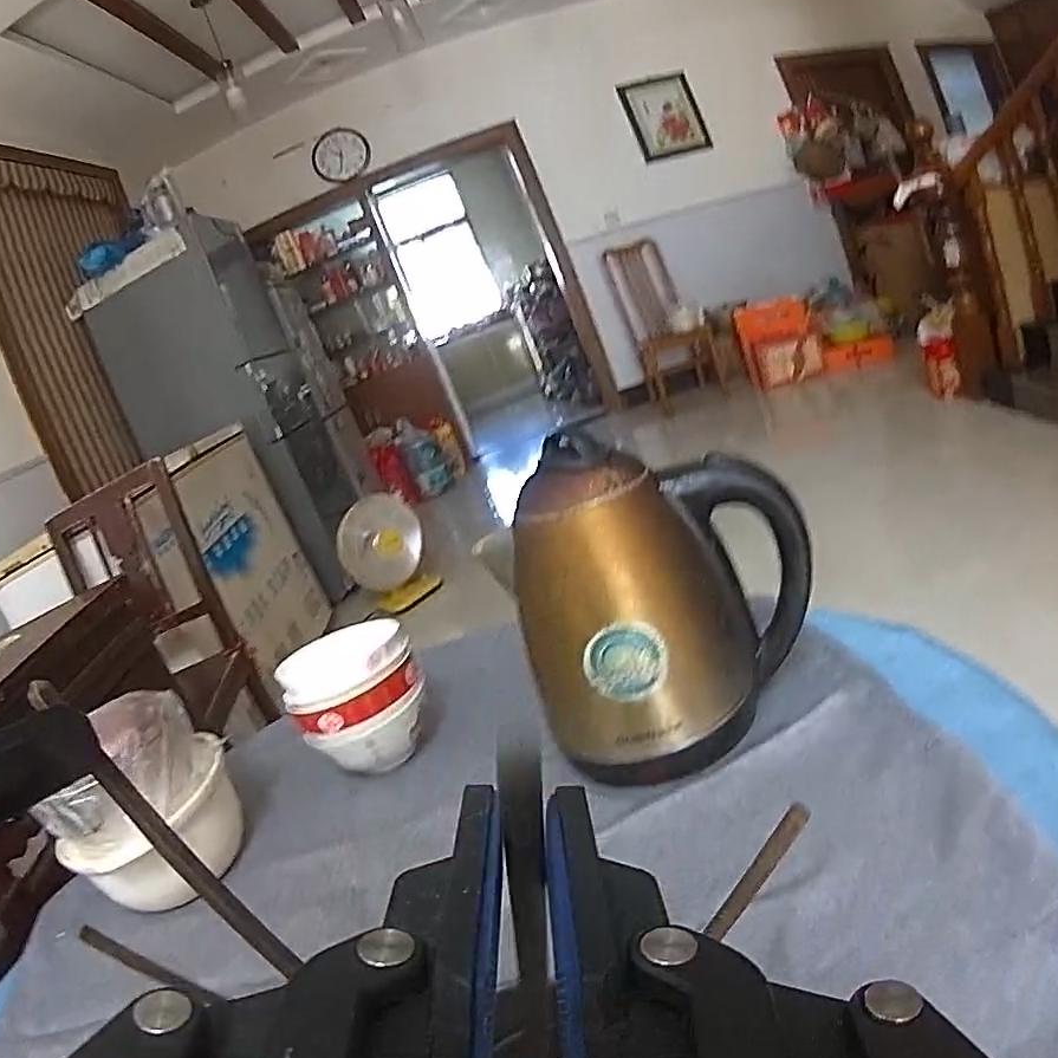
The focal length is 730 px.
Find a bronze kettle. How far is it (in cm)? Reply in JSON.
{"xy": [648, 656], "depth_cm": 44.6}
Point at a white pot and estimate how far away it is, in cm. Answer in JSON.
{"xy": [207, 816], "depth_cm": 54.4}
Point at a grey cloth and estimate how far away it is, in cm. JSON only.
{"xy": [916, 875], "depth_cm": 32.9}
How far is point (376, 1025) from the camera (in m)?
0.070
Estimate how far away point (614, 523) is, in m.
0.439
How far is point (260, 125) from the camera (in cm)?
369.9
